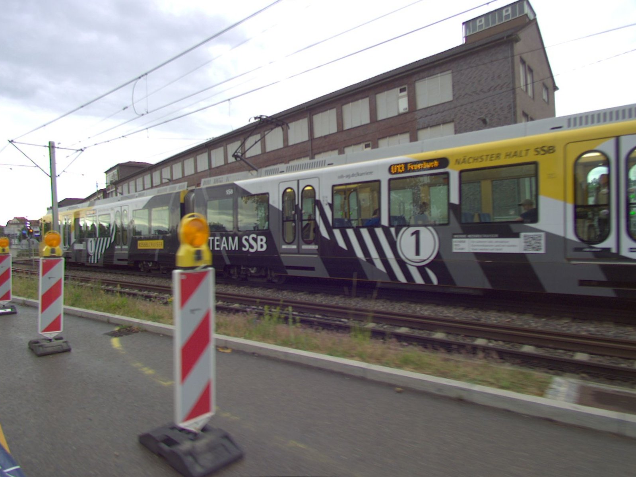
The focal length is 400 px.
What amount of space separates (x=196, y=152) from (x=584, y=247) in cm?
5915

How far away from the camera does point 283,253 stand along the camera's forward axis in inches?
466

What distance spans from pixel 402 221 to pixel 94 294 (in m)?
7.80

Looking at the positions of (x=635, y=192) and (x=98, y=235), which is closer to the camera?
(x=635, y=192)

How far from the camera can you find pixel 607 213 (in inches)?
282

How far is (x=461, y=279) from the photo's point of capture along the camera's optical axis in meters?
8.76

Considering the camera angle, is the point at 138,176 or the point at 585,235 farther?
the point at 138,176

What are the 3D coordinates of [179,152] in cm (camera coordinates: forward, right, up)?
(6291, -2250, 1354)

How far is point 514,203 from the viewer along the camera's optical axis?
8122 millimetres

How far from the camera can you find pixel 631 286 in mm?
7099

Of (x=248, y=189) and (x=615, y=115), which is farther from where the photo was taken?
(x=248, y=189)

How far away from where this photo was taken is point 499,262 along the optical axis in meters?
8.30

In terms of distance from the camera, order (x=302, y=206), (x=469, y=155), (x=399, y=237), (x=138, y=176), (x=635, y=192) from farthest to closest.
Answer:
1. (x=138, y=176)
2. (x=302, y=206)
3. (x=399, y=237)
4. (x=469, y=155)
5. (x=635, y=192)

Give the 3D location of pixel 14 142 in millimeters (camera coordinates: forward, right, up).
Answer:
(21005, -16838, 5171)

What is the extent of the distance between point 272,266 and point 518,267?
22.9 ft

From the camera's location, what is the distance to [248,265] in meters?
13.3

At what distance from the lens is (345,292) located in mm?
10925

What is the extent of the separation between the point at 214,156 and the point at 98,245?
39.3 metres

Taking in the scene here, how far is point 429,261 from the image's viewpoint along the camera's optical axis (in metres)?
9.17

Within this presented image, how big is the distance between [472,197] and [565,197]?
7.37ft

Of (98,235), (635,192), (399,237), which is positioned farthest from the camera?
(98,235)

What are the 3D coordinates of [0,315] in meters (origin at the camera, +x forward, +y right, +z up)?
(7.86, -6.60, -1.56)

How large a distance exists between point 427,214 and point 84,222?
18.9 meters
